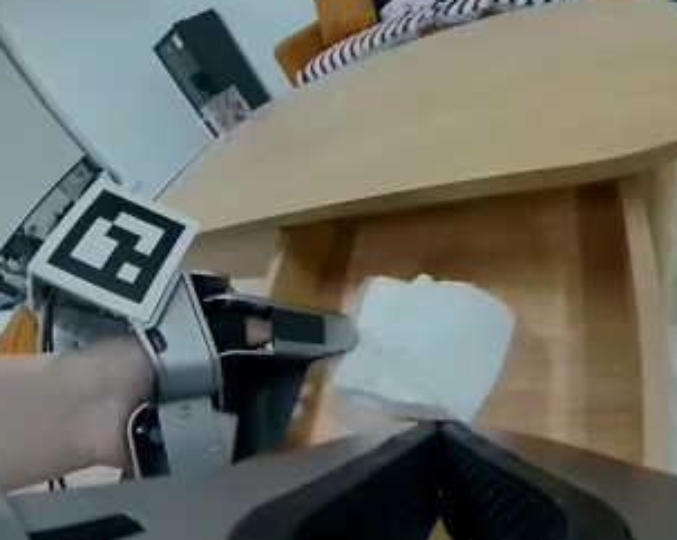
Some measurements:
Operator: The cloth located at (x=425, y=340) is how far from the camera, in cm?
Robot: It's about 22.6 cm away.
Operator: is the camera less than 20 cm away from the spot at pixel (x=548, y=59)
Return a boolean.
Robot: false
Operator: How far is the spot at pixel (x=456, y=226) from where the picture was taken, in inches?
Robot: Maybe 12.6 in.
